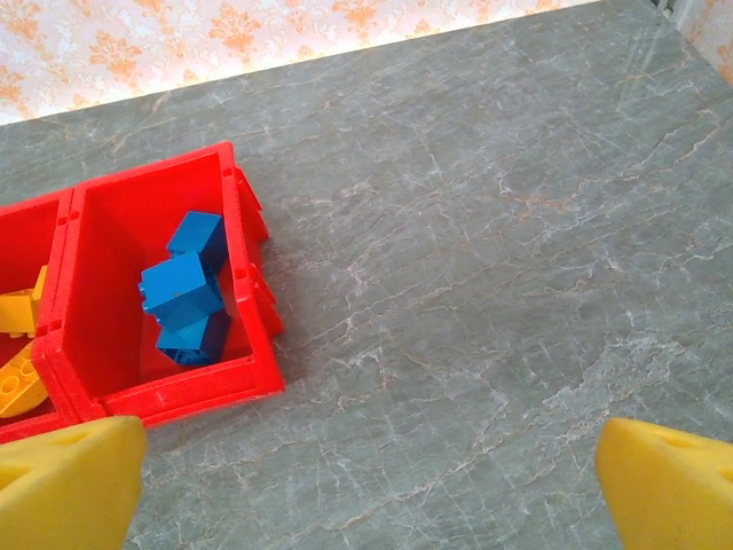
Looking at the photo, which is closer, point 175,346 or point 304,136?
point 175,346

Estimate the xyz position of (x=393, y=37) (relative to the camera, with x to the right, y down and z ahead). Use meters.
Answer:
(0.026, -0.277, 0.526)

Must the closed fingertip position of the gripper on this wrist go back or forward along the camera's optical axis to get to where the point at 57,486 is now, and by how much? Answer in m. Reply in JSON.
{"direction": "back", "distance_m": 0.025}

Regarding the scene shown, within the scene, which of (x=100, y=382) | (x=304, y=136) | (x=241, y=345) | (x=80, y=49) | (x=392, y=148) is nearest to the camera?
(x=100, y=382)

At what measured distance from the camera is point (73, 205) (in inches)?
12.41

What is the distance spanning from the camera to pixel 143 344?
1.097 ft

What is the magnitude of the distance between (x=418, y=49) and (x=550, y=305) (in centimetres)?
33.3

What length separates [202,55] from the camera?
0.520 metres

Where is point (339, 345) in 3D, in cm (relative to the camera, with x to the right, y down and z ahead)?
(-2.2, 5.2, 31.6)

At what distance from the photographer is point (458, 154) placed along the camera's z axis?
39.8 cm

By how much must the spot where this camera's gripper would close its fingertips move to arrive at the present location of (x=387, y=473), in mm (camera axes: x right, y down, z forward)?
(10, 86, 173)

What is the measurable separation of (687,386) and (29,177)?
0.615 meters

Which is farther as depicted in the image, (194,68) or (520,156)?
(194,68)

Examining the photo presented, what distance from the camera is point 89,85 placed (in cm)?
53.2

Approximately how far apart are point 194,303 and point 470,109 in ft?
1.007

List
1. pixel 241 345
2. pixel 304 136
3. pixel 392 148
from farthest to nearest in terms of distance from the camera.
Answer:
pixel 304 136, pixel 392 148, pixel 241 345

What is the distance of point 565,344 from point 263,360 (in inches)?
7.61

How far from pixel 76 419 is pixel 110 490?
22.7 centimetres

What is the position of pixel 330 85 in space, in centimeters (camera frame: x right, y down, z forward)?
(-4.4, -20.0, 48.0)

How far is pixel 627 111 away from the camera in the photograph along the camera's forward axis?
39.7 cm

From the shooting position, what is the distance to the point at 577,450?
0.848ft

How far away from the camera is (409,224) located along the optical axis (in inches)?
14.36

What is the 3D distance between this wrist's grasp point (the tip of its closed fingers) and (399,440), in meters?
0.196

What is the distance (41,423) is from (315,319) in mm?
178

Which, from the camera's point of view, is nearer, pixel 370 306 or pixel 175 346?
pixel 175 346

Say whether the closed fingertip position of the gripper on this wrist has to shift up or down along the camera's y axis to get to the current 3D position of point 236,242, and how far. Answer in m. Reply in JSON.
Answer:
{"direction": "up", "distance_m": 0.053}

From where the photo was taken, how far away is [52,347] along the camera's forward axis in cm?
25.2
